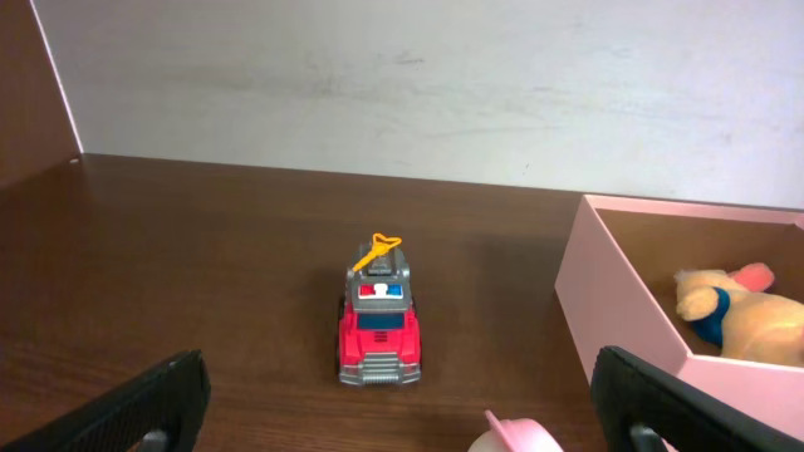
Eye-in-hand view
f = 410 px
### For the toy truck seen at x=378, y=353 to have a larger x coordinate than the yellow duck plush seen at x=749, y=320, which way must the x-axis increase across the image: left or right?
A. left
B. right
A

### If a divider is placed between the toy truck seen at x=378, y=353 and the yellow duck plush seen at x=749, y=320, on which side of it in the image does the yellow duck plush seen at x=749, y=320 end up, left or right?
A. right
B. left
A

